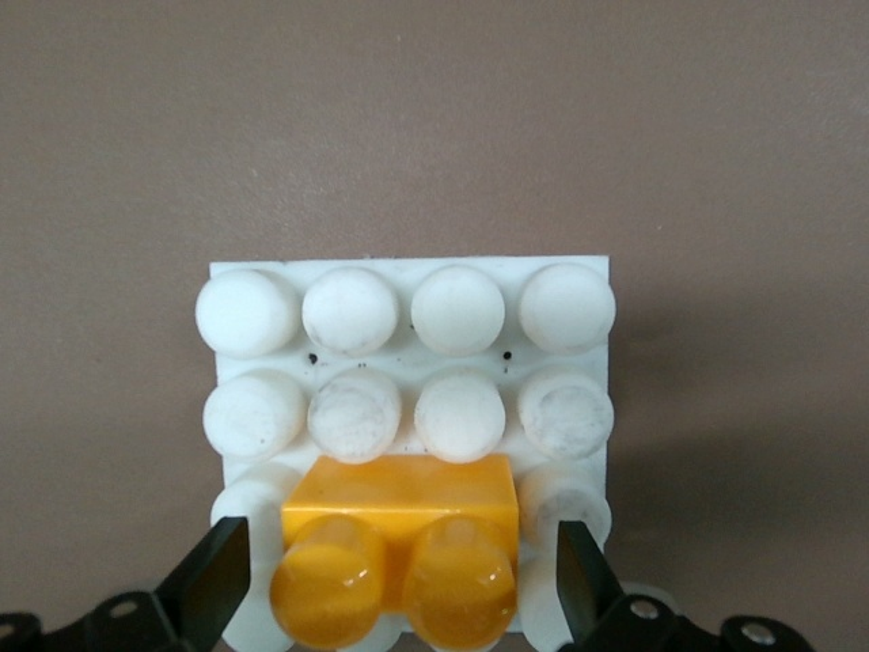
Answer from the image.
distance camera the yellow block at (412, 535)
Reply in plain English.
Approximately 14.4 centimetres.
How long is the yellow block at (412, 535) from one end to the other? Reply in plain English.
I'd put the yellow block at (412, 535) at 6.1 centimetres.
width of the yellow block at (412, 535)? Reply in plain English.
Somewhere near 4.4 centimetres.
